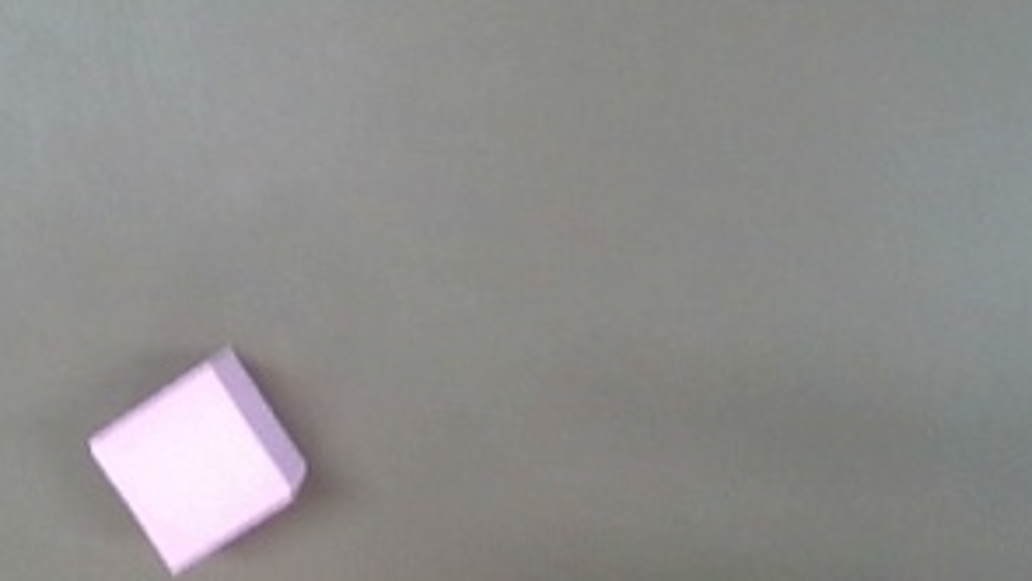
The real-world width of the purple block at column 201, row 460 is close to 0.070 m.
